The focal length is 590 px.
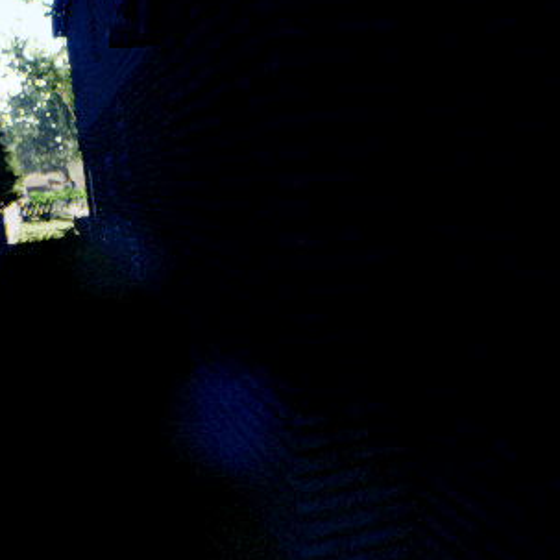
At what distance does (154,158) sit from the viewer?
26.1 ft

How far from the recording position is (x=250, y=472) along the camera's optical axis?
11.3ft

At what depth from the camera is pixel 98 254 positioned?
17216 millimetres

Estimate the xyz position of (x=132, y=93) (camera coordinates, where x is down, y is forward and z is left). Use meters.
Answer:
(-2.79, 8.91, 2.27)

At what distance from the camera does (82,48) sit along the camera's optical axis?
48.3 feet

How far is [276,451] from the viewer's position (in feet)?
9.82

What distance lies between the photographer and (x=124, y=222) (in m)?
11.5

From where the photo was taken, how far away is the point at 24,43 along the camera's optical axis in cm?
5959

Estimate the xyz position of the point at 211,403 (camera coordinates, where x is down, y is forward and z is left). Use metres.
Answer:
(0.89, 4.14, 0.50)

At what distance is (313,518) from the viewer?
2841mm

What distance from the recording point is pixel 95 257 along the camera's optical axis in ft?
50.7
